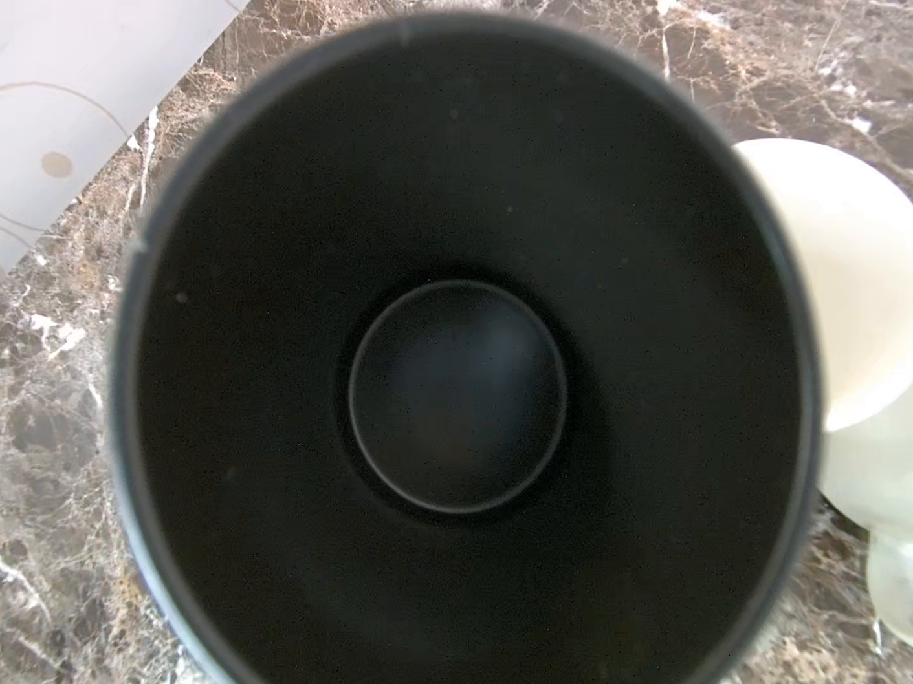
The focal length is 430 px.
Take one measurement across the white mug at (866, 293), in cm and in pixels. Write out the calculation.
Real size ≈ 6.9 cm
Edge pixels: (819, 144), (899, 394)
Apparent size = √((899 − 819)² + (394 − 144)²) = 262 px
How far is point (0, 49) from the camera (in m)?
0.269
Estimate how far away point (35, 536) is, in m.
0.248
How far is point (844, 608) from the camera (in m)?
0.177
